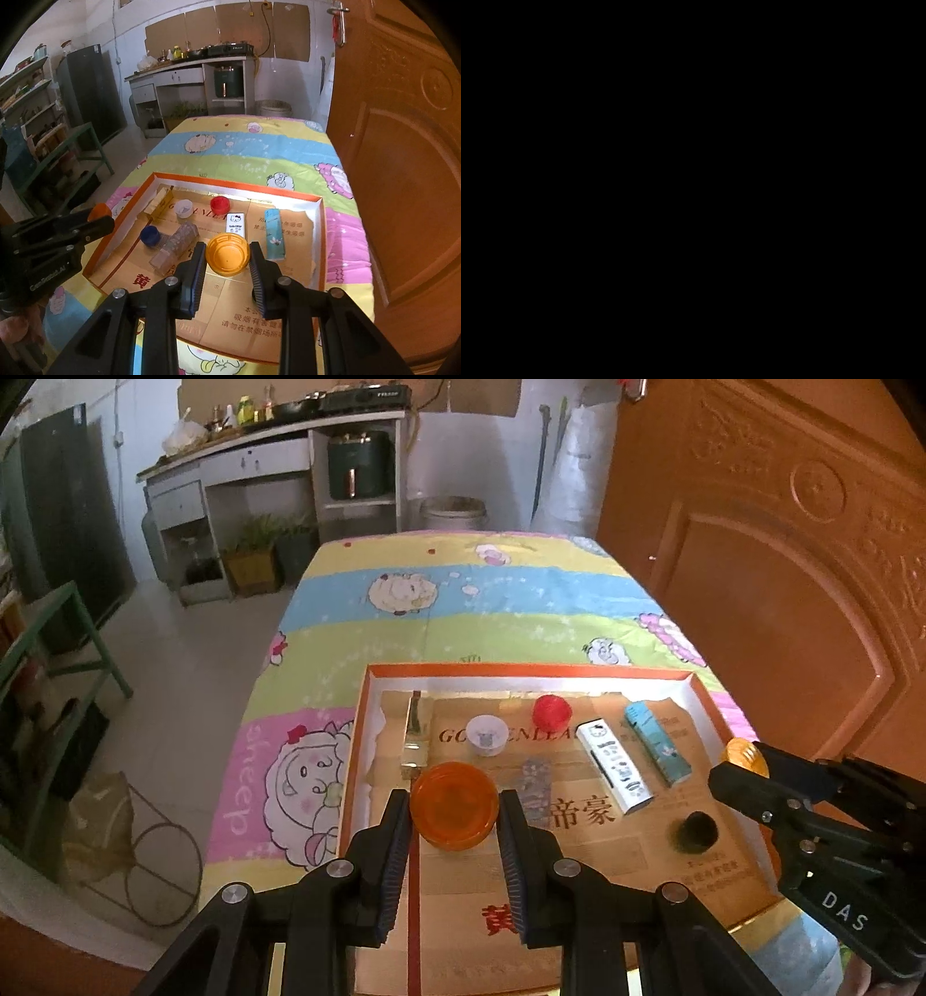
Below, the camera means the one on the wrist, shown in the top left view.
**Q: distance between the point at (310, 67) and the tray at (238, 189)?**
Approx. 68.2 inches.

**The yellow-orange cap at (227, 254) vs the blue cap at (150, 235): is the first one farther from the camera?**
Nope.

**am i right that the tray at (238, 189) is further from camera than the point at (291, 84)**
Nope.

**Estimate the distance between the camera and the point at (328, 236).**
Approx. 8.9 inches.

**Estimate the distance between the camera and the point at (250, 82).**
Approx. 48.1 inches.

**Find the distance between the point at (310, 67) and the camera.**
Approx. 47.1 inches.

**The point at (101, 222) and the point at (120, 142): which of them is farther from the lens?**
The point at (120, 142).

**Looking at this photo, what's the depth of the point at (278, 215)?**
Approx. 9.6 inches.

